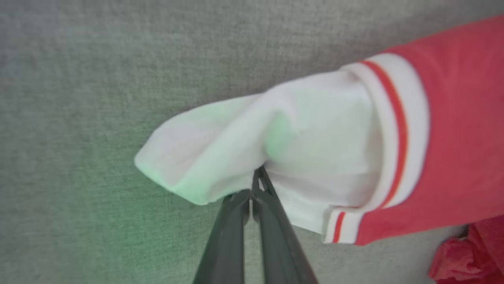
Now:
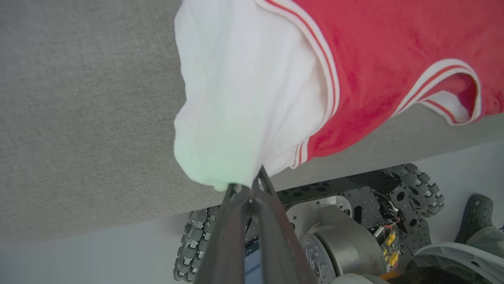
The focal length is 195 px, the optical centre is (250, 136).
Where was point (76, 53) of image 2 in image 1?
[51, 248]
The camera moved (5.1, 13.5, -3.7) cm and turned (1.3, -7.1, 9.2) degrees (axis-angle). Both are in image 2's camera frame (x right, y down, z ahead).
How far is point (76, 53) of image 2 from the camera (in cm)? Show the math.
Same point in image 1: (51, 248)
Lens distortion: too large to triangulate
Estimated depth ≈ 13.9 cm
